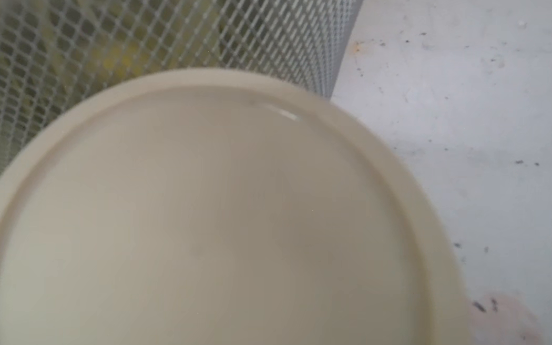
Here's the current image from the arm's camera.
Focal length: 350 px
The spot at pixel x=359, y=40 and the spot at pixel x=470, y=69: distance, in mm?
Around 58 mm
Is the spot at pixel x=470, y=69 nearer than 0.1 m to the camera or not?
No
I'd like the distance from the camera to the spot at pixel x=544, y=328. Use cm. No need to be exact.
Around 14 cm
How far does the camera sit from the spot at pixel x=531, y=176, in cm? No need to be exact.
Around 18 cm
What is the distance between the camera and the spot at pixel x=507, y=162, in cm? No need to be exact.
Around 19 cm
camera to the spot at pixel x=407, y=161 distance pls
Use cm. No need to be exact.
Around 18 cm
